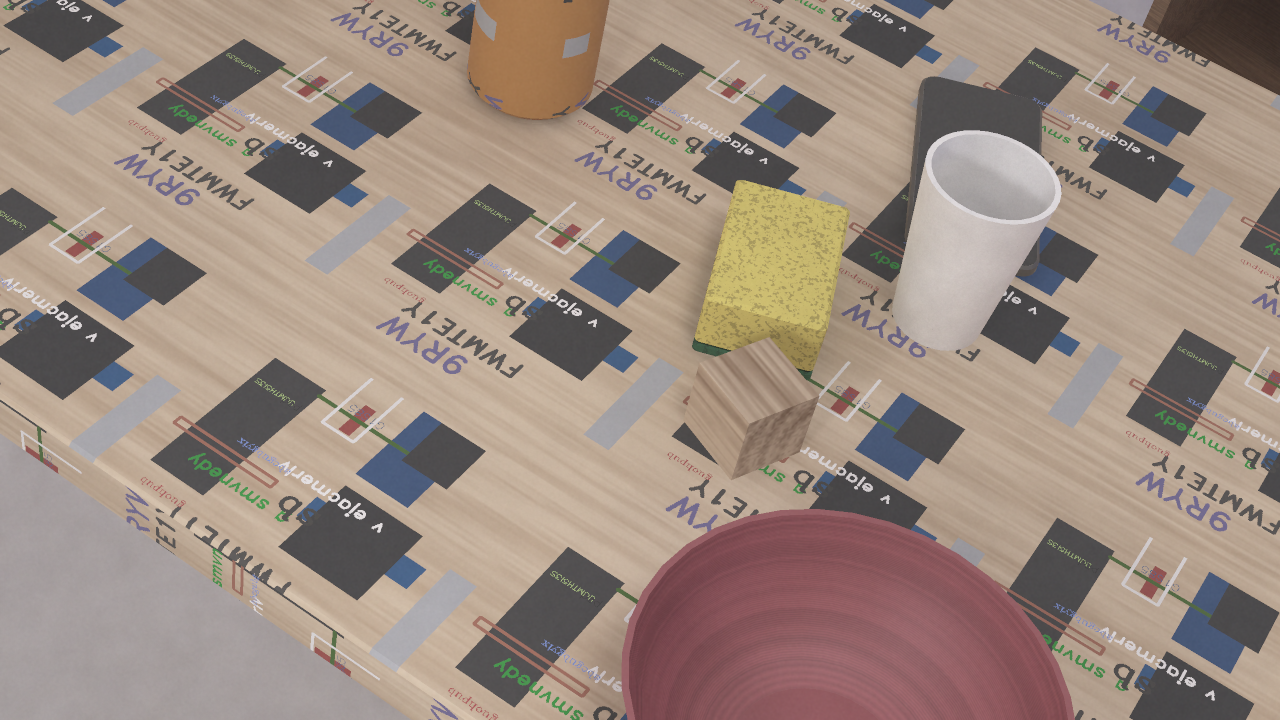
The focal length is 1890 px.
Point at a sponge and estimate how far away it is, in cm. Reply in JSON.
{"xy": [773, 274], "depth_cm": 94.7}
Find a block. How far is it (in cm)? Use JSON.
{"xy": [750, 407], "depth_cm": 87.8}
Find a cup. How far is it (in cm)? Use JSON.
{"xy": [966, 243], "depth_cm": 92.3}
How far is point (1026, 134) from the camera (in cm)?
111.2
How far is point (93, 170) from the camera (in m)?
0.97
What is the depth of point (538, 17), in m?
1.00
